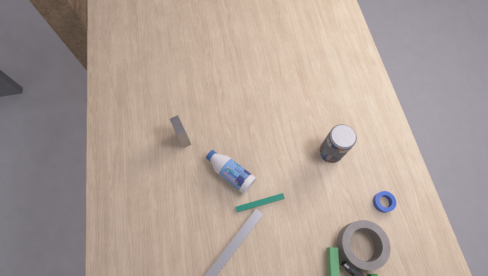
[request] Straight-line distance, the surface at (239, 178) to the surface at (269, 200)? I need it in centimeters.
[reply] 10.1
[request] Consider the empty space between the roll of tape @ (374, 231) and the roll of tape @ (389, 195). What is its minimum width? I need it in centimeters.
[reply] 4.9
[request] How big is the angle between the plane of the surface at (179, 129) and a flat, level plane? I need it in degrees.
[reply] 0
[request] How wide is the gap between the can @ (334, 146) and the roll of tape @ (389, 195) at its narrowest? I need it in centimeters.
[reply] 12.6
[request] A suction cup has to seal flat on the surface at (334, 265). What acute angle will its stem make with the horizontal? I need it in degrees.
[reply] 89
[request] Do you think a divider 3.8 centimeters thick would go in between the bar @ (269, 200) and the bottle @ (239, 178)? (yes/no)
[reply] no
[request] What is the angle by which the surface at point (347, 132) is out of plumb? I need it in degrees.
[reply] 90
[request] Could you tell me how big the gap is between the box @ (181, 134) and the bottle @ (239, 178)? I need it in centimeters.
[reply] 6.6
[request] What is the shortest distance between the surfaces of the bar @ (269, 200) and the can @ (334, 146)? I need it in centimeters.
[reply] 14.9
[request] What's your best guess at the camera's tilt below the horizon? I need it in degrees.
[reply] 68
